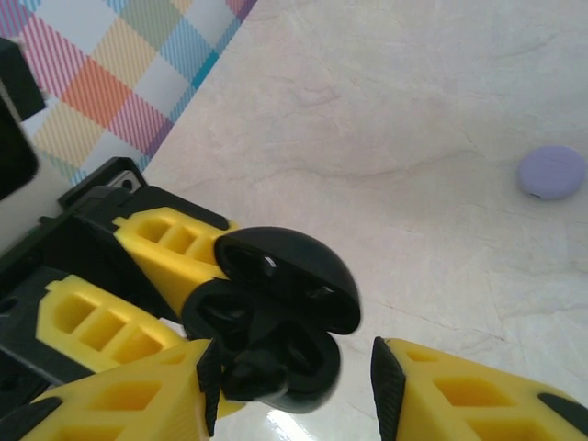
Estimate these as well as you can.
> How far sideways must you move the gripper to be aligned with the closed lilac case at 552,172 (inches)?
right: 8.9 in
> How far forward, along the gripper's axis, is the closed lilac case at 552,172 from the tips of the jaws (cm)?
about 23.0 cm
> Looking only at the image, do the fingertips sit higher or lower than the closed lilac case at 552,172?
lower
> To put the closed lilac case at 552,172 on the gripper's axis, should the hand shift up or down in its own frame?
down
